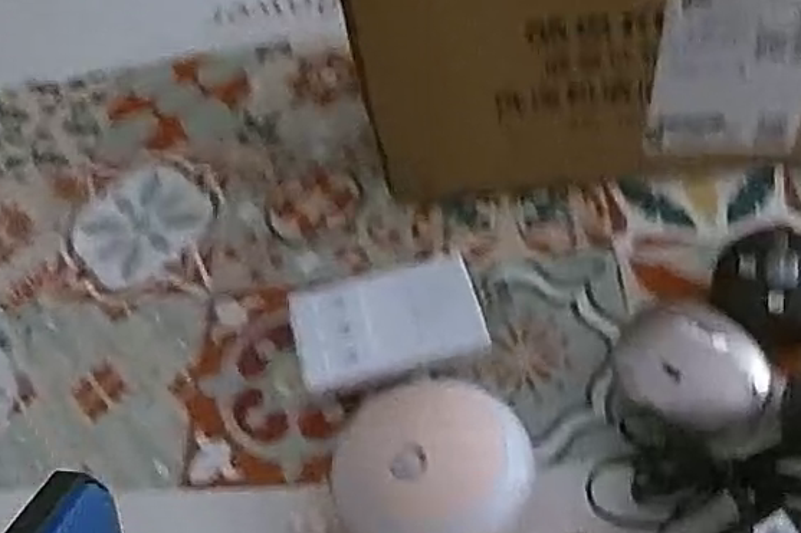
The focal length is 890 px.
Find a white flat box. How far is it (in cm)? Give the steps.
Position in the image: (390, 325)
Edges: (295, 350), (479, 301)
Apparent size = √((479 - 295)² + (350 - 301)²) = 190 px
Physical size ≈ 7.6 cm
Distance = focal length × physical size / apparent size = 890 × 7.6 / 190 = 35.6 cm
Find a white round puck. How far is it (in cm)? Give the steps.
Position in the image: (433, 471)
Edges: (338, 446), (527, 501)
Apparent size = √((527 - 338)² + (501 - 446)²) = 197 px
Physical size ≈ 6.8 cm
Distance = focal length × physical size / apparent size = 890 × 6.8 / 197 = 30.7 cm
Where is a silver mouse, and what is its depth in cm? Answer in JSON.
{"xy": [692, 368], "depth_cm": 30.9}
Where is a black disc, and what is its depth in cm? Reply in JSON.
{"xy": [775, 272], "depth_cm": 33.7}
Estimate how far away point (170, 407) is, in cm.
35.3
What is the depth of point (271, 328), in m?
0.376
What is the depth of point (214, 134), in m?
0.470
